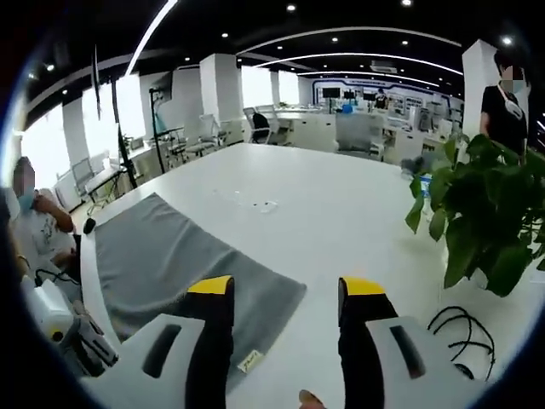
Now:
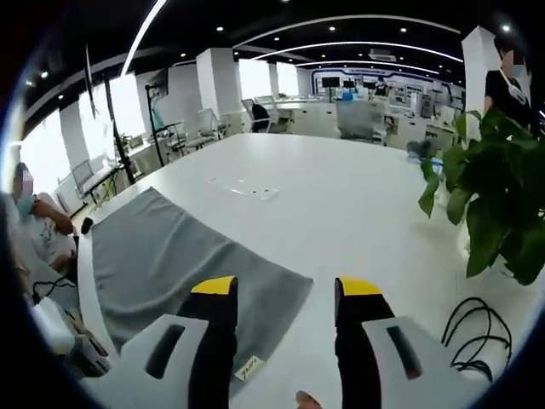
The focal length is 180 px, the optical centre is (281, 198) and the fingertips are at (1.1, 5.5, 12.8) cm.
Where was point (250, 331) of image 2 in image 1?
[251, 330]
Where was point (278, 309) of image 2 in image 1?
[276, 311]
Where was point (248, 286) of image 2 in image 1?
[249, 291]
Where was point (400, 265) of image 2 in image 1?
[384, 275]
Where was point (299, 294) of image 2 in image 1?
[294, 298]
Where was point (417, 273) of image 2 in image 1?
[399, 283]
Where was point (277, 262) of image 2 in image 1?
[274, 270]
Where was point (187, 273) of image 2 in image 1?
[193, 278]
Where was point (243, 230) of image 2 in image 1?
[244, 240]
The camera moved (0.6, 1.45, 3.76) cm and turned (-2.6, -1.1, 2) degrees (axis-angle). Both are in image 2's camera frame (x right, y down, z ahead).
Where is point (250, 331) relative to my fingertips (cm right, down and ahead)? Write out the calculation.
Same point in image 1: (251, 330)
Lens distortion: too large to triangulate
Depth by eye ≈ 18.7 cm
Right of the camera ≈ -4.1 cm
Down from the camera ≈ 17.4 cm
Offset = (right, down, depth) - fingertips = (-4.1, 17.4, 18.7) - (1.1, 5.5, 12.8) = (-5.2, 11.9, 5.9) cm
Between the fingers? no
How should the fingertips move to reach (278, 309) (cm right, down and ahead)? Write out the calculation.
Same point in image 1: (276, 311)
Lens distortion: too large to triangulate
Depth by eye ≈ 21.4 cm
Right of the camera ≈ -0.4 cm
Down from the camera ≈ 15.3 cm
Offset = (right, down, depth) - fingertips = (-0.4, 15.3, 21.4) - (1.1, 5.5, 12.8) = (-1.5, 9.8, 8.6) cm
Between the fingers? no
